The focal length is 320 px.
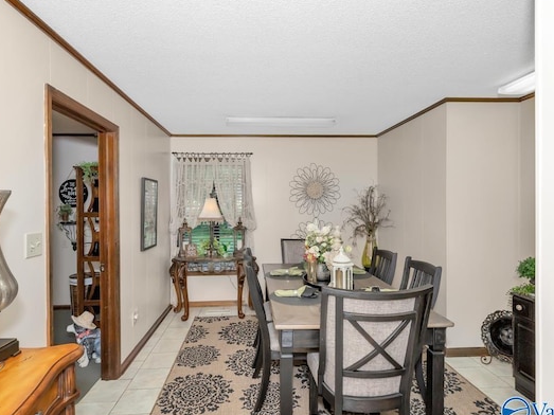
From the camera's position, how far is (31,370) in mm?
1037

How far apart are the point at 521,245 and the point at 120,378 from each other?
4.00 meters

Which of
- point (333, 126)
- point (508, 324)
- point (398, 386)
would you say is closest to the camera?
point (398, 386)

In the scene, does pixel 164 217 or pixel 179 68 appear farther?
pixel 164 217

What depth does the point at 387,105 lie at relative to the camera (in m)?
3.42

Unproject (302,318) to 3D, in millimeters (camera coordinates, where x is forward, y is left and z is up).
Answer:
(1929, -152, -665)

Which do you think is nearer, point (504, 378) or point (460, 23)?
point (460, 23)

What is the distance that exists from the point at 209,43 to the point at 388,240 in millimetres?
3555

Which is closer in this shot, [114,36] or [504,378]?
[114,36]

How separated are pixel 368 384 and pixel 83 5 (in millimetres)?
2487

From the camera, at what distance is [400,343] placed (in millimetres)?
1715

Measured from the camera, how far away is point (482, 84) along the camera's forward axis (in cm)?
281

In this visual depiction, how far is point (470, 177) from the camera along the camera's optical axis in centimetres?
323

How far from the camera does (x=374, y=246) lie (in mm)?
4603

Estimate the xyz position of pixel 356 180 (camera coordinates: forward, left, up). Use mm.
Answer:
(4921, -1207, 410)

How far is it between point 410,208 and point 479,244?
89 cm

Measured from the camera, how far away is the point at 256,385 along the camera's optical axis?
2661 mm

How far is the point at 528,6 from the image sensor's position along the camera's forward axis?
67.9 inches

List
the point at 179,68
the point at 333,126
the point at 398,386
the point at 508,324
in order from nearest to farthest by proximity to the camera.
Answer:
the point at 398,386 → the point at 179,68 → the point at 508,324 → the point at 333,126

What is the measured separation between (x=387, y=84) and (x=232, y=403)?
2.88 meters

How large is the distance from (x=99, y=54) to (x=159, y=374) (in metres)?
2.63

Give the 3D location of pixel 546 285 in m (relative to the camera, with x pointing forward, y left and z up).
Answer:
(0.96, -0.79, -0.23)

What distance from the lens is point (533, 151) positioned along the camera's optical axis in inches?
122
